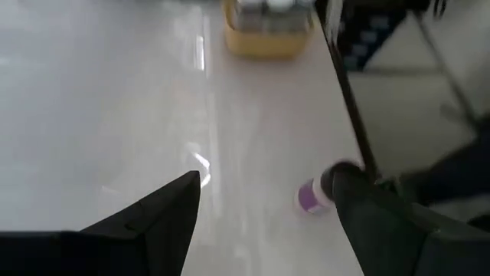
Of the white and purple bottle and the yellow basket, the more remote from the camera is the yellow basket.
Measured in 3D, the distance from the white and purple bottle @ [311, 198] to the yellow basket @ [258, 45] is 0.267 m.
